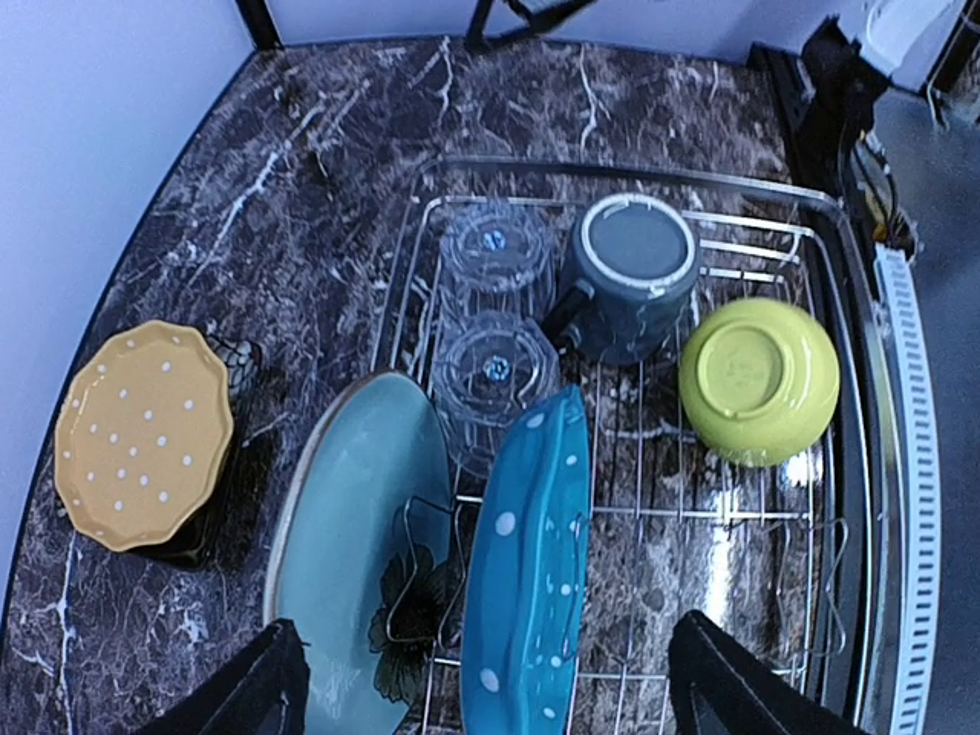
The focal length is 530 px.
Is the dark grey mug within a 50 centimeters straight-line reach from the fingertips of the gripper? Yes or no?
yes

Given the dark grey mug, is the white slotted strip down or up from it in the picture?
down

Toward the white slotted strip: must the dark grey mug shift left or right in the frame?
right

right or left: gripper position relative to the yellow plate @ (144, 427) in the photo?
right

Judging by the image, which way, down or up, should the yellow plate @ (144, 427) go to reach the dark grey mug?
up

